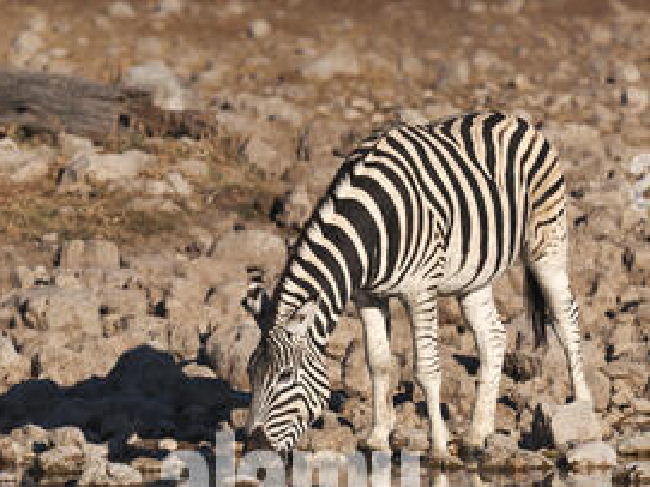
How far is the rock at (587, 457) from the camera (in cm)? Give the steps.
Edge pixels: (564, 457), (617, 454)
Actual span ≈ 37.4 cm
Span in pixels = √((617 − 564)² + (457 − 454)²) = 53 px
Focal length ≈ 2210 px
Distance = focal length × actual span / span in pixels = 2210 × 37.4 / 53 = 1559.5 cm
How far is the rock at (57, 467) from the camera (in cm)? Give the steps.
Edge pixels: (34, 462), (85, 462)
Actual span ≈ 36.5 cm
Span in pixels = 85 − 34 = 51 px
Distance = focal length × actual span / span in pixels = 2210 × 36.5 / 51 = 1581.7 cm
